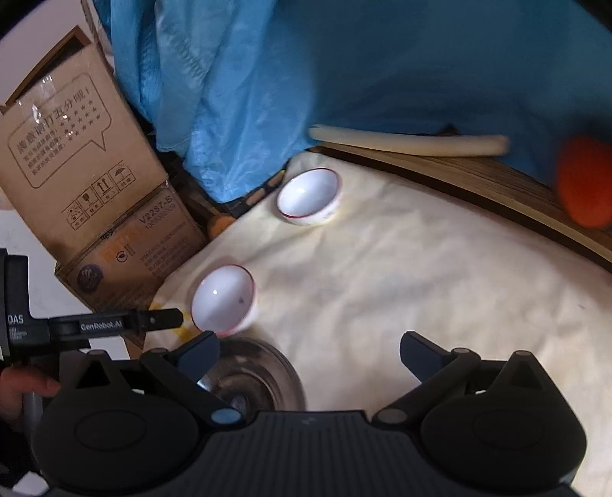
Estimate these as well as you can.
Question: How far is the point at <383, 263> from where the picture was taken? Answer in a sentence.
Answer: The image puts the point at <383, 263> at a depth of 28.4 cm.

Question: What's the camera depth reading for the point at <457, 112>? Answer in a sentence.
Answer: In this image, the depth of the point at <457, 112> is roughly 23.7 cm.

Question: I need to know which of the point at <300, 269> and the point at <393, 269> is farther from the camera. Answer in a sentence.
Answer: In this photo, of the point at <300, 269> and the point at <393, 269>, the more distant one is the point at <300, 269>.

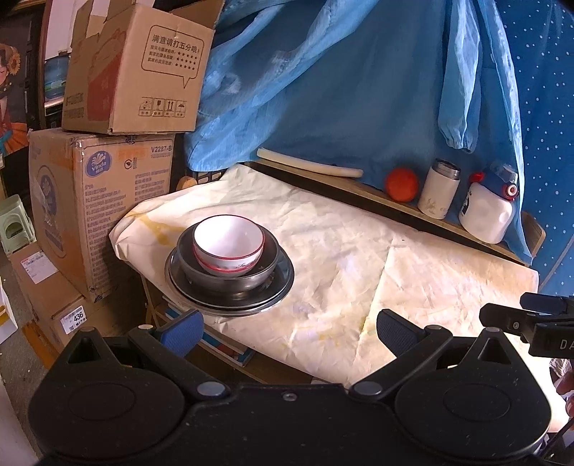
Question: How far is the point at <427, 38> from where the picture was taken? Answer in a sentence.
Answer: The image puts the point at <427, 38> at a depth of 34.2 cm.

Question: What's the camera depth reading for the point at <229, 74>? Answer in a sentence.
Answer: In this image, the depth of the point at <229, 74> is roughly 40.6 cm.

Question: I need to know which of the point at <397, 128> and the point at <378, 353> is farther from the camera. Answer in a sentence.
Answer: In this photo, of the point at <397, 128> and the point at <378, 353>, the more distant one is the point at <397, 128>.

